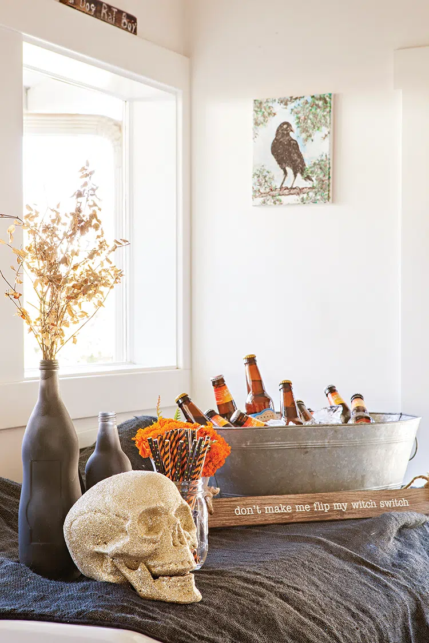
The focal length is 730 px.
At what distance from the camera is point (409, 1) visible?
6.46ft

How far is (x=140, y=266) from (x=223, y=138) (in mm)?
472

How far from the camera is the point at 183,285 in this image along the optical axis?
2264 mm

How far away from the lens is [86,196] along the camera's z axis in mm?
1132

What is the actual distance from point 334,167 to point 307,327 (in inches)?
18.3

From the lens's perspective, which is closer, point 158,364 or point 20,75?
point 20,75

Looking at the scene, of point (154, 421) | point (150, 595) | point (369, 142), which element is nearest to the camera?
point (150, 595)

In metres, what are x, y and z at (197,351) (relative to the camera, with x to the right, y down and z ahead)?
(-0.05, 0.09, 2.28)

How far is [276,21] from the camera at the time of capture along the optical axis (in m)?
2.14

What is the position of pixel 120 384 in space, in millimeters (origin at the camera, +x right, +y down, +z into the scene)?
(-260, 175, 2018)

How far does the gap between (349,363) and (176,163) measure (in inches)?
32.4

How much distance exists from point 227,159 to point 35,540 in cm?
148

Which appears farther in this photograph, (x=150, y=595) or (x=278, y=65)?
(x=278, y=65)

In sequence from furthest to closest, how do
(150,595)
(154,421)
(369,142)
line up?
1. (369,142)
2. (154,421)
3. (150,595)

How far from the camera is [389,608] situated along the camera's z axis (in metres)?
1.07

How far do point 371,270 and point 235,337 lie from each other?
461 millimetres

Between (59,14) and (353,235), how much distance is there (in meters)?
0.97

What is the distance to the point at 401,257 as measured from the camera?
1975 millimetres

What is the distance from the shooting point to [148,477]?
944mm

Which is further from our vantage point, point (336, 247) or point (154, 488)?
point (336, 247)

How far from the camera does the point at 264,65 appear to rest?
7.07ft

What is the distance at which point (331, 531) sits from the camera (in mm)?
1278

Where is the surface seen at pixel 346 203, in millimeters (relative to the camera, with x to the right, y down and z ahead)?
(375, -336, 2057)
